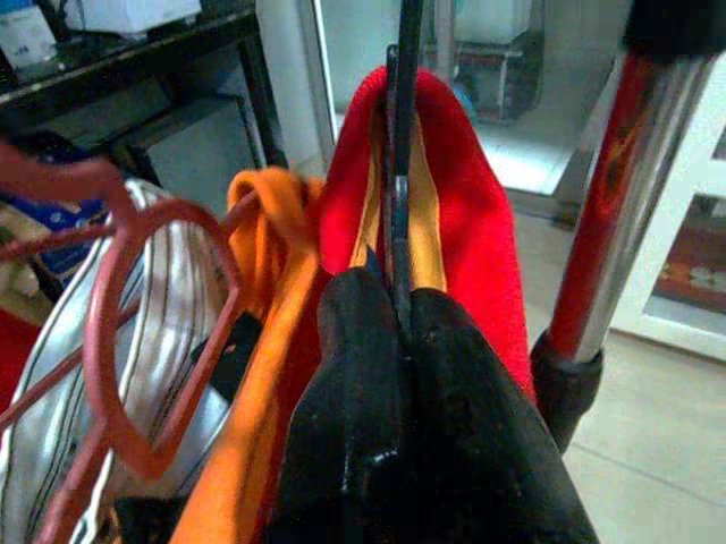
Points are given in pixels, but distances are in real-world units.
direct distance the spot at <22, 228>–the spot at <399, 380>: 1025 millimeters.
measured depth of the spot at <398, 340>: 73 millimeters.
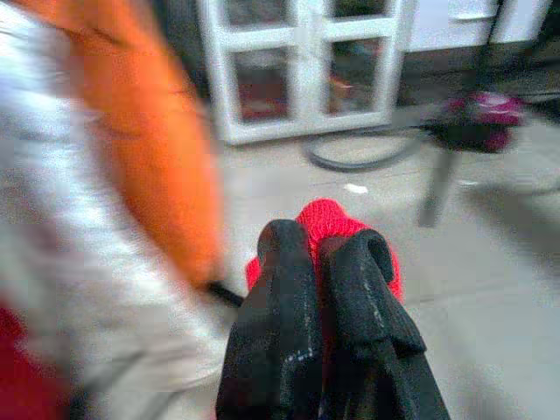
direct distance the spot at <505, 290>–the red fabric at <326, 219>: 1024 millimeters.
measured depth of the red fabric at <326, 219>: 102 millimeters.
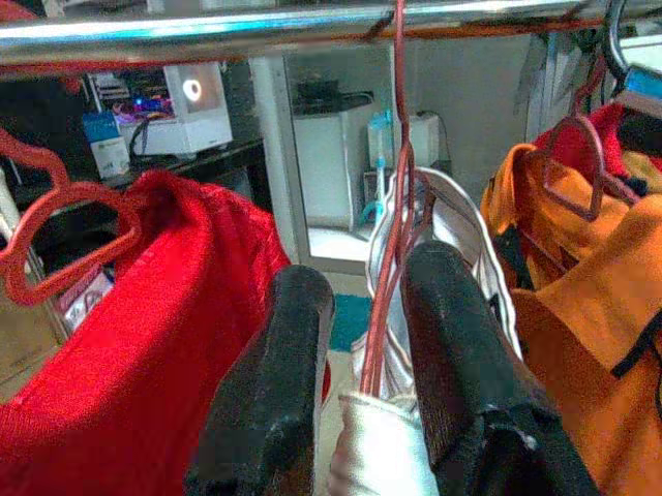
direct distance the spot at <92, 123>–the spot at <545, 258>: 1029 millimeters.
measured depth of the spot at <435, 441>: 71 millimeters.
